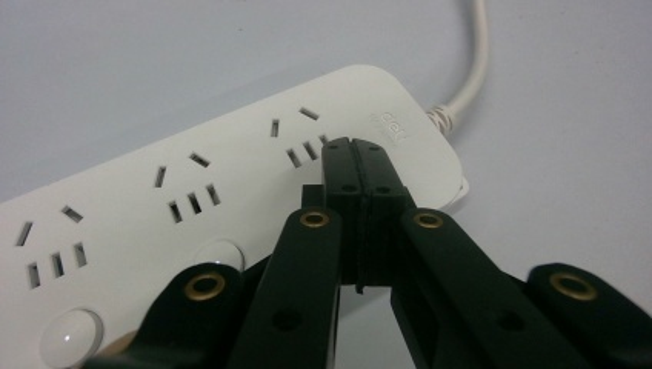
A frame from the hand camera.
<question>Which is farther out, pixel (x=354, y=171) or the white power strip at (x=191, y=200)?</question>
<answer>the white power strip at (x=191, y=200)</answer>
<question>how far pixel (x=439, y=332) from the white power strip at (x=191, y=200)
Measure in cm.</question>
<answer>approximately 8.8 cm</answer>
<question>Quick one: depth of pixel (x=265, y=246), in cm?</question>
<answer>approximately 10.6 cm</answer>
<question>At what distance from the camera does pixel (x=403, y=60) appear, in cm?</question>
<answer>approximately 18.4 cm</answer>
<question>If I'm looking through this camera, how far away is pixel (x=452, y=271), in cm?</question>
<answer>approximately 6.1 cm</answer>
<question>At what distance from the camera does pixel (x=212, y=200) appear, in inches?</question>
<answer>approximately 4.5 in</answer>
